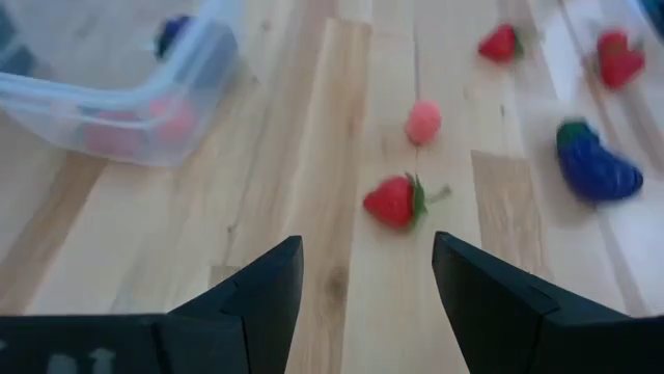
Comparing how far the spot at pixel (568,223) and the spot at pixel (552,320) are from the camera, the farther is the spot at pixel (568,223).
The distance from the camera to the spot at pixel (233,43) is 26.9 cm.
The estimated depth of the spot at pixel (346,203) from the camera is 23.3 cm.
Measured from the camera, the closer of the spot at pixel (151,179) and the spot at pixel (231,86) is the spot at pixel (151,179).
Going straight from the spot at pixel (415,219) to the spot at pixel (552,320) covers 15.9 cm.
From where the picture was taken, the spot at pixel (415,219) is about 21.3 cm away.
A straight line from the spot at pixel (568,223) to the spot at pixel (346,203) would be 16.1 cm long.
